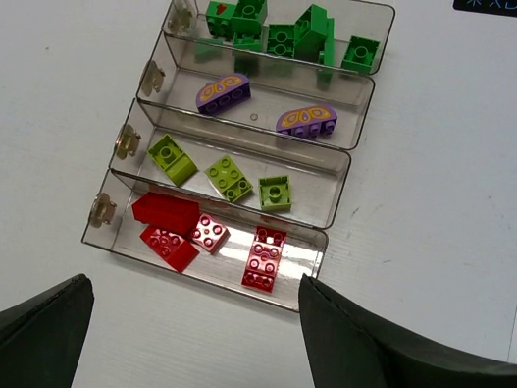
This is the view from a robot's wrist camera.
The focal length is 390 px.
Is the purple lego seen at (221, 95) left or right of the gripper, and by how much, in millimetres? Answer in a sentence.
Answer:
The left/right displacement of the purple lego seen at (221, 95) relative to the tool tip is 15 mm right.
nearest to the jaws — the small dark green lego seen at (362, 49) or the small green brick seen at (275, 194)? Answer in a sentence.
Answer:
Considering the small dark green lego seen at (362, 49) and the small green brick seen at (275, 194), the one nearest the gripper tips turns out to be the small green brick.
Depth estimate for the purple lego seen at (221, 95), please. (Unit: millimetres) Answer in a sentence.
Answer:
The scene depth at the purple lego seen at (221, 95) is 416 mm.
